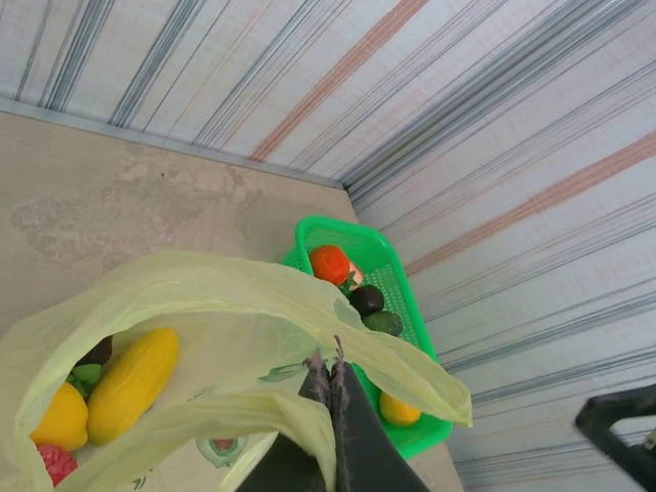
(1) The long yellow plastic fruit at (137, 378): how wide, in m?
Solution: 0.053
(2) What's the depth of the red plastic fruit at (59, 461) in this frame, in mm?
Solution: 311
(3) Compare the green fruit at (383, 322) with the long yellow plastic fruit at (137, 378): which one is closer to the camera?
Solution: long yellow plastic fruit
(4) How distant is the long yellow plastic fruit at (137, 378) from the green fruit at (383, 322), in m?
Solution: 0.420
